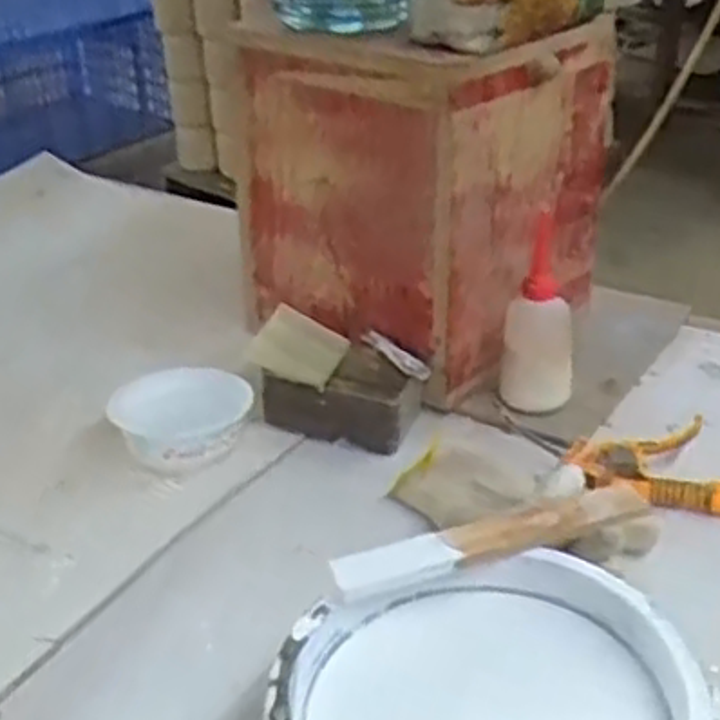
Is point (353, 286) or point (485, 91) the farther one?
point (353, 286)

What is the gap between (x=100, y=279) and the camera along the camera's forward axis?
115.8cm

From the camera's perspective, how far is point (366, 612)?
2.112 feet

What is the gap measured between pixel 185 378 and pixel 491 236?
0.282 meters

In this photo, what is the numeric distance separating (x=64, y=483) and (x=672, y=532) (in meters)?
0.464

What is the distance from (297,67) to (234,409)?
29.0 centimetres

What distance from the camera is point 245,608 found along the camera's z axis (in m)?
0.748

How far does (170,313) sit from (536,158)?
1.355 ft

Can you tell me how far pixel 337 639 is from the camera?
2.050 ft

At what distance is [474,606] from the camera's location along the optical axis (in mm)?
655

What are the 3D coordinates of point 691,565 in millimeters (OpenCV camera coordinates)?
(233, 143, 762)

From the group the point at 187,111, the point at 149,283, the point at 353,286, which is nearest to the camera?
the point at 353,286

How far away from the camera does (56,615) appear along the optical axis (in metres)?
0.737

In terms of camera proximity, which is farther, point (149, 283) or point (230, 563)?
point (149, 283)

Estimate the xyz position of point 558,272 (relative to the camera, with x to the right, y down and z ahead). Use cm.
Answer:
(19.3, -8.6, 104.0)

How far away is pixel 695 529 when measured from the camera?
2.614 feet

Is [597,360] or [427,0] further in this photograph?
[597,360]

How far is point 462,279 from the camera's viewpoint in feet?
2.939

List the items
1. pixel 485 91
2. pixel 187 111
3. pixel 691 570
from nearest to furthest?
1. pixel 691 570
2. pixel 485 91
3. pixel 187 111

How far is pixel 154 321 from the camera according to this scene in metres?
1.106

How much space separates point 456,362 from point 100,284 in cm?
43.0

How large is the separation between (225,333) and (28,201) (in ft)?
1.577

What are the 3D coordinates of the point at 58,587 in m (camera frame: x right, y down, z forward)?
(-0.208, 0.156, 0.764)
